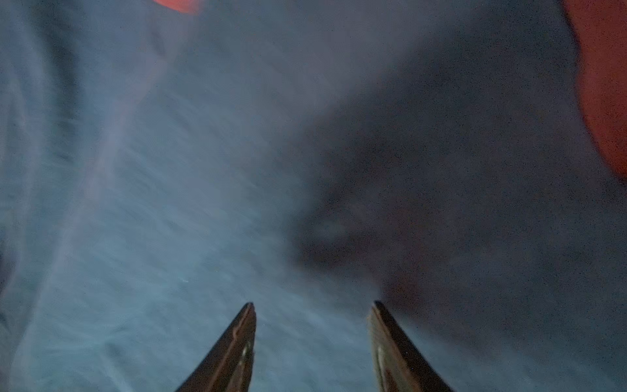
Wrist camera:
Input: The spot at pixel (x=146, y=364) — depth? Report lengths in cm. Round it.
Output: 16 cm.
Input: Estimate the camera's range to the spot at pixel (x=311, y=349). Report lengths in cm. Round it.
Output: 13 cm.
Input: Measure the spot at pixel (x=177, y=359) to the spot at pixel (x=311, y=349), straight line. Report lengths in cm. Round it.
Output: 10 cm.
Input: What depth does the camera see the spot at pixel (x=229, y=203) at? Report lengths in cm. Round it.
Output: 13 cm.
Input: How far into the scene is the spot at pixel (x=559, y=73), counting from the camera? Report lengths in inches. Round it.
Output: 3 in.
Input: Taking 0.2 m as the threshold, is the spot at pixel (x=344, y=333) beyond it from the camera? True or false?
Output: False.
